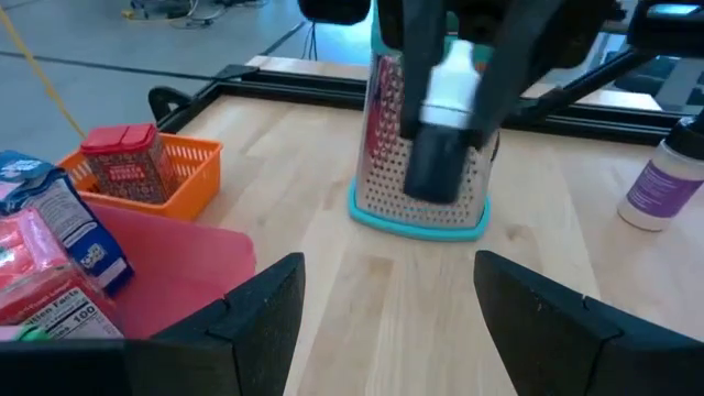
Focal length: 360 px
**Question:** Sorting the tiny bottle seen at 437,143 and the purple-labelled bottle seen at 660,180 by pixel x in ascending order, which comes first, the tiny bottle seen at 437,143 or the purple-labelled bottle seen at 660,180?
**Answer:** The tiny bottle.

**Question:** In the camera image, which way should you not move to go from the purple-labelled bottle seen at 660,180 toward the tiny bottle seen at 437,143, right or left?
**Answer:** Right.

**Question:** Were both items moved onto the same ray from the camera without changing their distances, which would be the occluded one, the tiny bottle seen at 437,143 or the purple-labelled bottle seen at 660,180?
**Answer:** The purple-labelled bottle.

